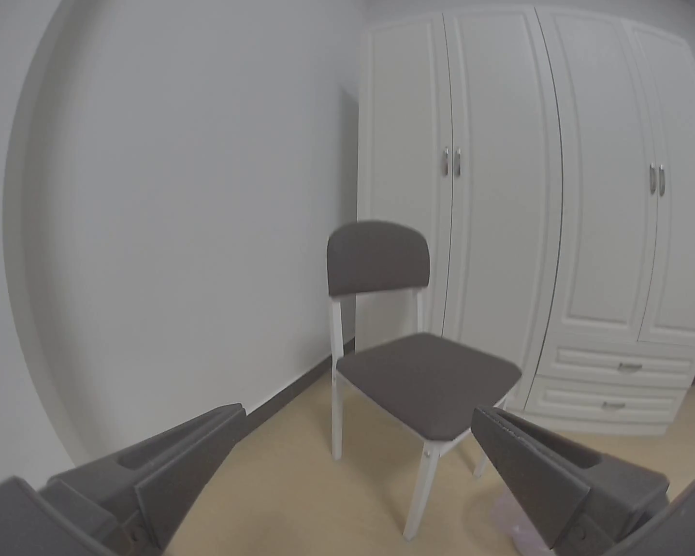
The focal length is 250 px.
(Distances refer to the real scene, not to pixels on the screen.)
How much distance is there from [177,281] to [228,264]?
18.3 centimetres

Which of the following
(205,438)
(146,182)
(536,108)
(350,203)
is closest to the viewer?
(205,438)

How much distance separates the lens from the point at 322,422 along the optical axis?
962mm

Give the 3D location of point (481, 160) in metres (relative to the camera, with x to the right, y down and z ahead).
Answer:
(0.480, -0.430, 0.791)

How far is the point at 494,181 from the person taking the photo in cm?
78.2

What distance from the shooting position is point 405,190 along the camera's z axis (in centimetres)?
94.8

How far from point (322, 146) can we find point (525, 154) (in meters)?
0.878

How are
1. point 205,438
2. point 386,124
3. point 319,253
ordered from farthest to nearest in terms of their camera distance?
point 319,253 → point 386,124 → point 205,438

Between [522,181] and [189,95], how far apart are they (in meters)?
1.098

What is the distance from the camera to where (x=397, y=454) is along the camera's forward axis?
0.777 meters

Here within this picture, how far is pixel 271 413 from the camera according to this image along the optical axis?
98.5 cm

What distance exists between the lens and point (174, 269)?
618 millimetres

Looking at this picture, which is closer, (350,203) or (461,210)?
(461,210)

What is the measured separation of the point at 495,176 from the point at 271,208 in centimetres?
82.8

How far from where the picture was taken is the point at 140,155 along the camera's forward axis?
1.604 ft

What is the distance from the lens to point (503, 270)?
2.668ft

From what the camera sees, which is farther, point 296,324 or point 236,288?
point 296,324

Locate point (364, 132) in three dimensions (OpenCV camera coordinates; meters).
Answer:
(0.068, -0.621, 0.984)

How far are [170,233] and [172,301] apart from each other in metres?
0.190

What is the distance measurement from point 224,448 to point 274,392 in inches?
41.61

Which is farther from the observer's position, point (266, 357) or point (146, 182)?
point (266, 357)

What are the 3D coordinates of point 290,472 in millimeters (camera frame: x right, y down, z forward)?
(-199, 652, 699)

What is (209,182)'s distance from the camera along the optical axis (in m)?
0.680
